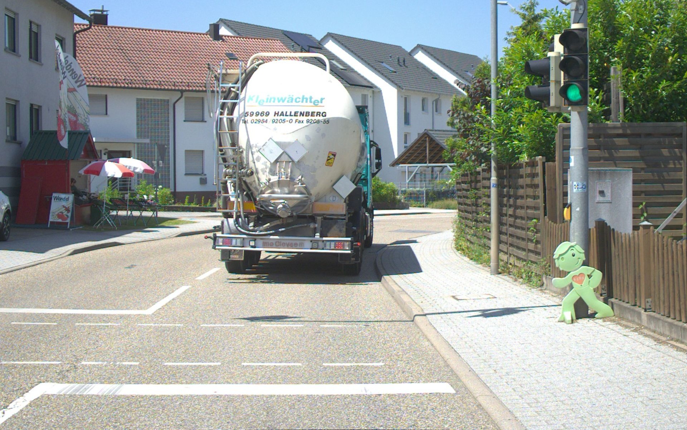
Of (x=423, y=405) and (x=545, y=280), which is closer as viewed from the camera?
(x=423, y=405)

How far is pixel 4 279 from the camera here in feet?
65.9

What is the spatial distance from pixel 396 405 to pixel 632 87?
30.5 ft

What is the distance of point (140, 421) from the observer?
830 centimetres

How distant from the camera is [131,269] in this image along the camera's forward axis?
23326mm

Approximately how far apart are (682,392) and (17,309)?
31.6 ft

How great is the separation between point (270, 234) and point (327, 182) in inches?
51.3

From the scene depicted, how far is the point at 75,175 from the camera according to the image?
125 feet

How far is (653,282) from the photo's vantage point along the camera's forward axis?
11725 mm

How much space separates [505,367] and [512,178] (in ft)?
36.0

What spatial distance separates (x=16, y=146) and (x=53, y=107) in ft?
17.6

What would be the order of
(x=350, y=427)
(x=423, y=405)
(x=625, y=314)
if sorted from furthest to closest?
(x=625, y=314)
(x=423, y=405)
(x=350, y=427)

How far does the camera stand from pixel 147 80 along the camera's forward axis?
2431 inches

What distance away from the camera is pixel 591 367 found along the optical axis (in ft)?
33.1

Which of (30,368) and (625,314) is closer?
(30,368)

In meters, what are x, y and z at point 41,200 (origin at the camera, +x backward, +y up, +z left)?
(-37.64, 0.33, 9.19)

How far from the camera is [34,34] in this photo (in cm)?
4013

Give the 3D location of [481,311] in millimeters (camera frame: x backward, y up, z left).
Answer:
(-14577, -1187, -1669)

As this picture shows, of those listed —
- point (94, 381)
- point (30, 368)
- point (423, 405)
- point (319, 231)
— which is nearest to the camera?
point (423, 405)

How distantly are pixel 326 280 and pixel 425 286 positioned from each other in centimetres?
356

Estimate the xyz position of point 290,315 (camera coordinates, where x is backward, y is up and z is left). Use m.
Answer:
(-15.37, -1.31, 0.64)

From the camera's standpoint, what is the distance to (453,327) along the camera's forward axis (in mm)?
13505

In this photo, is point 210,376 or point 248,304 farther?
point 248,304
